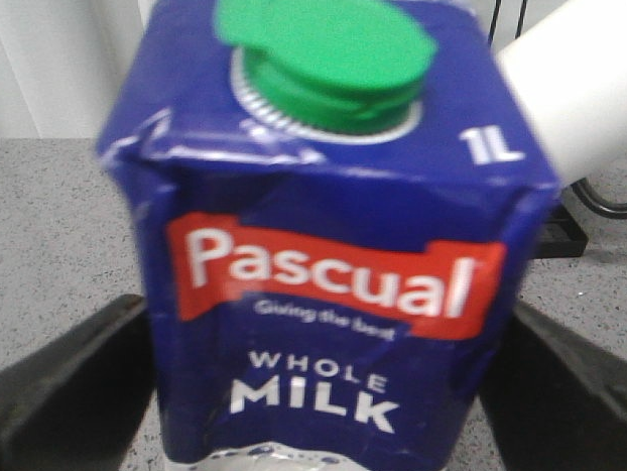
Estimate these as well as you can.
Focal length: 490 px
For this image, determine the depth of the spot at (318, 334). Roughly 0.093 m.
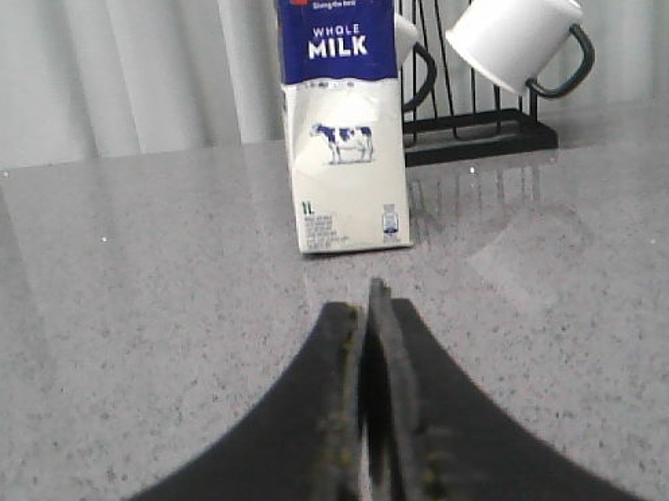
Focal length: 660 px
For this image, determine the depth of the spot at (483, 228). Roughly 0.455 m.
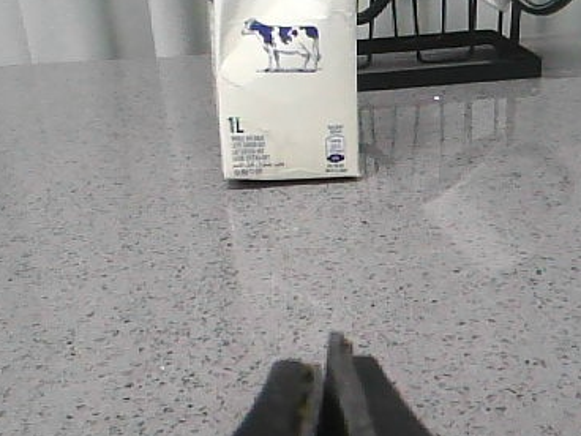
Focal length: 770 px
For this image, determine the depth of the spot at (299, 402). Roughly 0.102 m.
